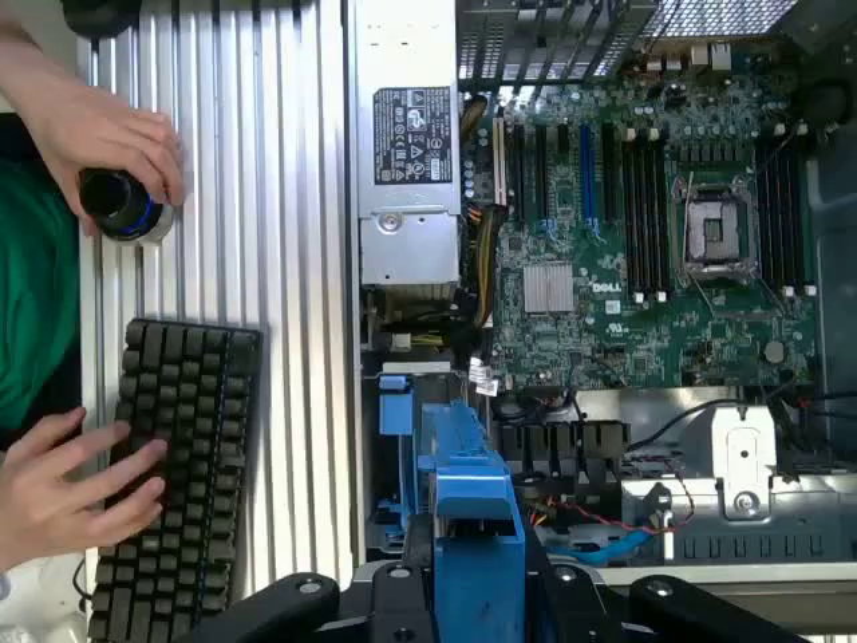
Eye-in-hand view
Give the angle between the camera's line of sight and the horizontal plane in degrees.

About 86°.

